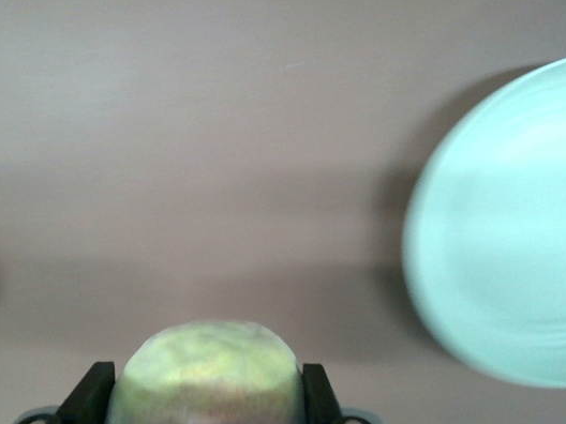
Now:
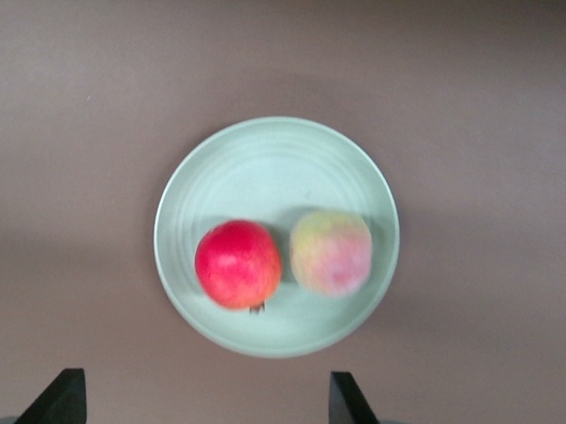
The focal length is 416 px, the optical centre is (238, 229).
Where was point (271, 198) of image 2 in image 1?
[563, 168]
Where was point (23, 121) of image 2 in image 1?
[212, 106]
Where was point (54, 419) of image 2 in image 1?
on the gripper
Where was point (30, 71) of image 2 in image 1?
[219, 36]
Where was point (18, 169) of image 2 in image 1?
[209, 171]
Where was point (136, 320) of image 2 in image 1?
[370, 349]
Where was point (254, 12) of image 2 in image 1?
out of view
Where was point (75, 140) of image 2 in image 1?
[284, 123]
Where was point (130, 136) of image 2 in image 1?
[359, 107]
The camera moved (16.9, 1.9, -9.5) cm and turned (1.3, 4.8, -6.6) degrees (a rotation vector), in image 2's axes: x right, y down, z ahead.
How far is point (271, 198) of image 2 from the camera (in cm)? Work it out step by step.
Same point in image 1: (563, 168)
Lens distortion: small
Without the rotation = (563, 168) rotated by (-1.3, -4.8, 6.6) degrees = (514, 214)
Disparity in x = 514 - 271 = 243 px
Pixels from centre = 514 - 238 = 276 px
Depth = (focal length * move right - pixels from centre * move ahead) / disparity = (416 * 16.9 - 276 * (-9.5)) / 243 = (7030.4 - (-2622)) / 243 = 9652.4 / 243 = 39.7 cm
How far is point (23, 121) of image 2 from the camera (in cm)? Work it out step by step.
Same point in image 1: (212, 106)
Lens distortion: small
Without the rotation = (212, 106) rotated by (-1.3, -4.8, 6.6) degrees = (191, 111)
Disparity in x = 191 - 23 = 168 px
Pixels from centre = 191 - 238 = -47 px
Depth = (focal length * move right - pixels from centre * move ahead) / disparity = (416 * 16.9 - (-47) * (-9.5)) / 168 = (7030.4 - 446.5) / 168 = 6583.9 / 168 = 39.2 cm
